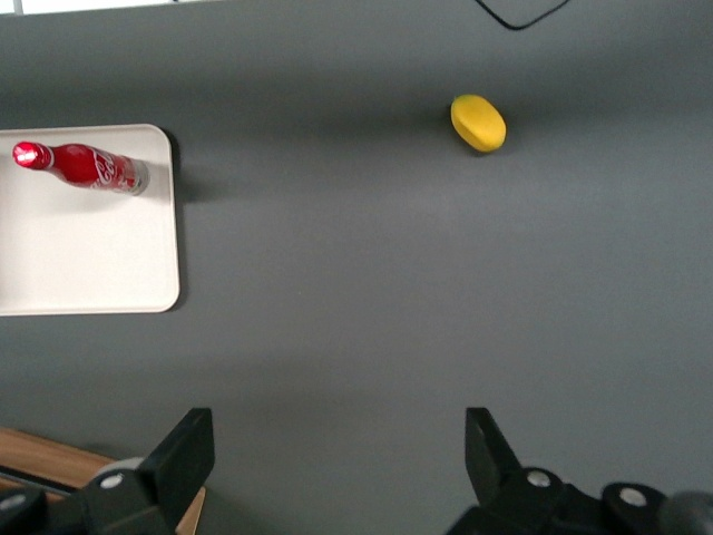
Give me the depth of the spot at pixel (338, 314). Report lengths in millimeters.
Approx. 619 mm.
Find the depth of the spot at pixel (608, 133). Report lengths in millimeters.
Approx. 587 mm.
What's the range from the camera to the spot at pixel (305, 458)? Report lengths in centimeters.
Approx. 63.8 cm.
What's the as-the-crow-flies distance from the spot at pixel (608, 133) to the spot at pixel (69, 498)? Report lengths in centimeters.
Approx. 68.1 cm.
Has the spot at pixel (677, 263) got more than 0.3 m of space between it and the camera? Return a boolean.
True
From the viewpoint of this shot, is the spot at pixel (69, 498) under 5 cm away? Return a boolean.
False
